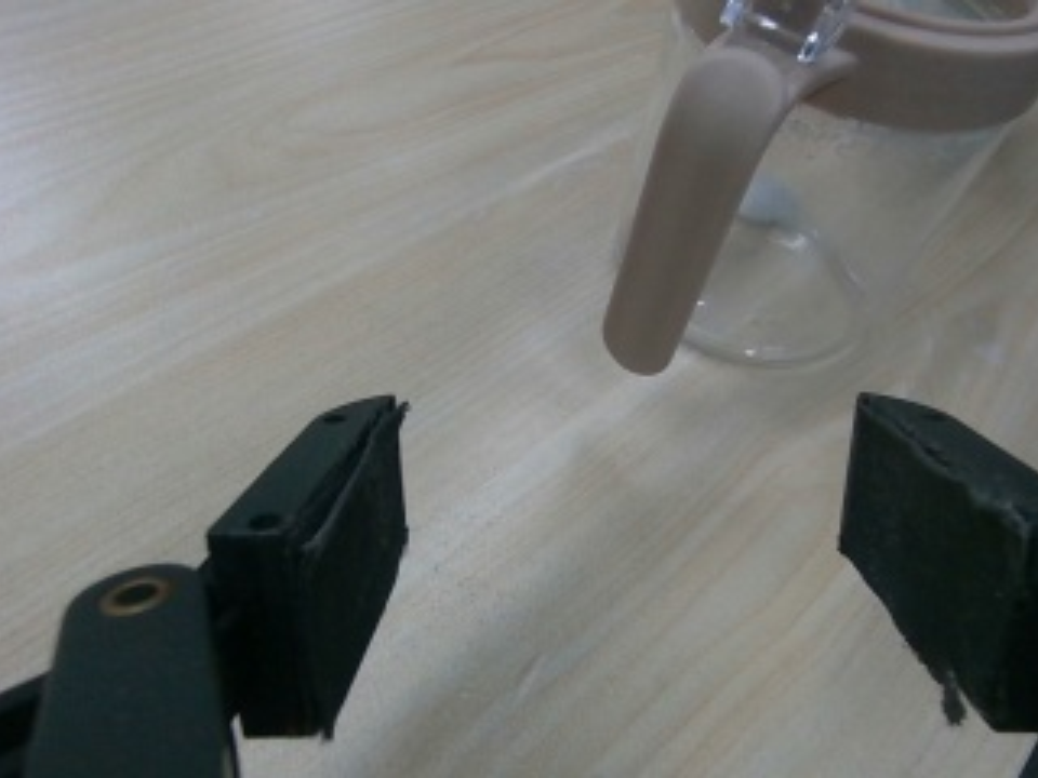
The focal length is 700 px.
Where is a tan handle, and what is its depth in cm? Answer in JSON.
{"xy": [744, 85], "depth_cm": 11.2}
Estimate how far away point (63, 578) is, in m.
0.138
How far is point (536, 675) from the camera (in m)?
0.137
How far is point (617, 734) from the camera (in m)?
0.133
